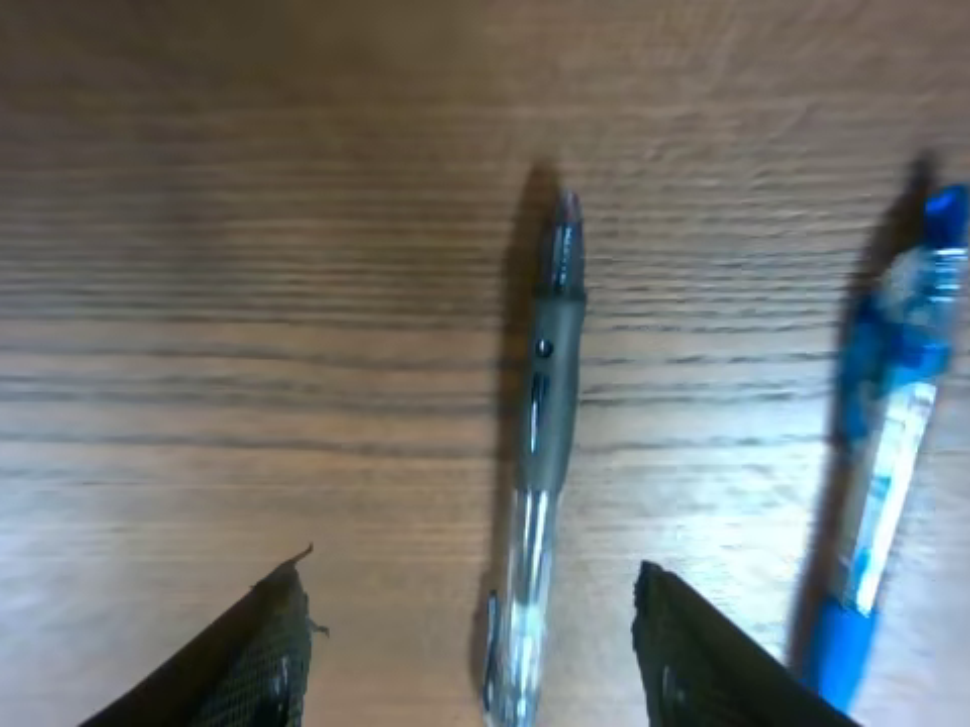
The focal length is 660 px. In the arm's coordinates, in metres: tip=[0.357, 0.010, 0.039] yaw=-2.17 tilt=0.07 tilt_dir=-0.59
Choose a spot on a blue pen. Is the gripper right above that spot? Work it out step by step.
Blue pen: pixel (902, 324)
Going straight down, the gripper lands at: (477, 443)
Error right in the image ≈ 0.080 m
Error up in the image ≈ 0.029 m
Image right, in the arm's axes = (cos(yaw), sin(yaw)) = (cos(-2.17), sin(-2.17)) = (-0.564, -0.826)
Image up, in the arm's axes = (-sin(yaw), cos(yaw)) = (0.826, -0.564)
Move = error right * image right + error up * image up = 0.080 * (-0.564, -0.826) + 0.029 * (0.826, -0.564) = (-0.021, -0.082) m
Goal = tip + move = (0.357, 0.010) + (-0.021, -0.082) = (0.336, -0.072) m
Distance to move = sqrt((-0.021)^2 + (-0.082)^2) = 0.085 m
Lined up (within 0.02 m)? 0.085 >= 0.02, so no
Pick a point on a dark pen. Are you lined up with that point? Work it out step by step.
Dark pen: pixel (516, 616)
Going straight down, the gripper lands at: (477, 443)
Error right in the image ≈ 0.009 m
Error up in the image ≈ -0.043 m
Image right, in the arm's axes = (cos(yaw), sin(yaw)) = (cos(-2.17), sin(-2.17)) = (-0.564, -0.826)
Image up, in the arm's axes = (-sin(yaw), cos(yaw)) = (0.826, -0.564)
Move = error right * image right + error up * image up = 0.009 * (-0.564, -0.826) + (-0.043) * (0.826, -0.564) = (-0.041, 0.017) m
Goal = tip + move = (0.357, 0.010) + (-0.041, 0.017) = (0.316, 0.027) m
Distance to move = sqrt((-0.041)^2 + 0.017^2) = 0.044 m
Lined up (within 0.02 m)? 0.044 >= 0.02, so no
